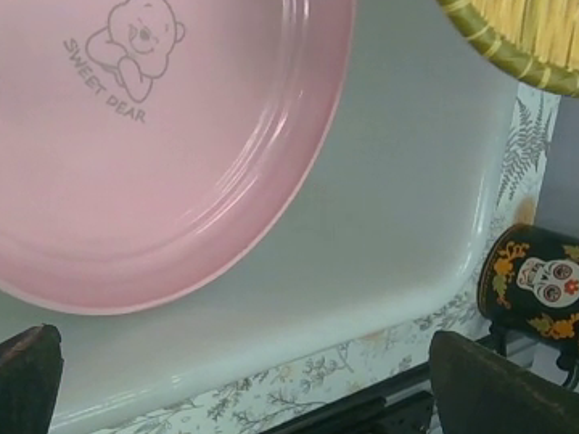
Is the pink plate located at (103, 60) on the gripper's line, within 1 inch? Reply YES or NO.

NO

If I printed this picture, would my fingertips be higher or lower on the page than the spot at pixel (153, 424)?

higher

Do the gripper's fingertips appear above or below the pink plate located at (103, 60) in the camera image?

below

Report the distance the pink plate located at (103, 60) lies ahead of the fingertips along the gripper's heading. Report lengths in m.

approximately 0.115 metres

